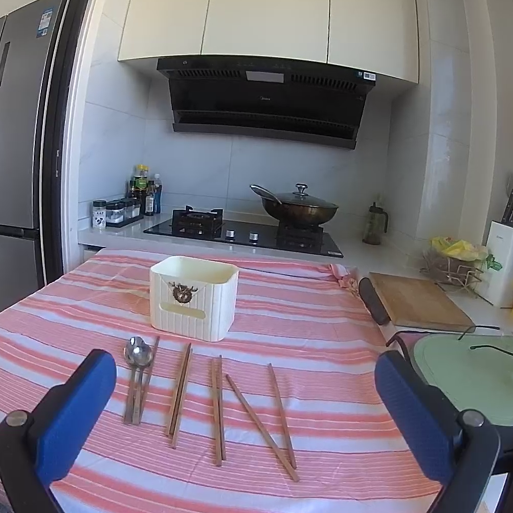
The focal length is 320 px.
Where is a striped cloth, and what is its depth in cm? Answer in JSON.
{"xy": [146, 505], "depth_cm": 24.3}
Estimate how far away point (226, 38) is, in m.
1.023
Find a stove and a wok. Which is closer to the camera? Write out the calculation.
Stove: pixel (202, 225), depth ~ 128.6 cm
Wok: pixel (299, 209), depth ~ 114.9 cm
Comparison: 114.9 < 128.6
Closer to the camera: wok
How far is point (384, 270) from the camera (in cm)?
98.4
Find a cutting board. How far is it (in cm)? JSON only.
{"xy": [413, 302], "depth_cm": 67.7}
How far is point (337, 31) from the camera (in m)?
0.962
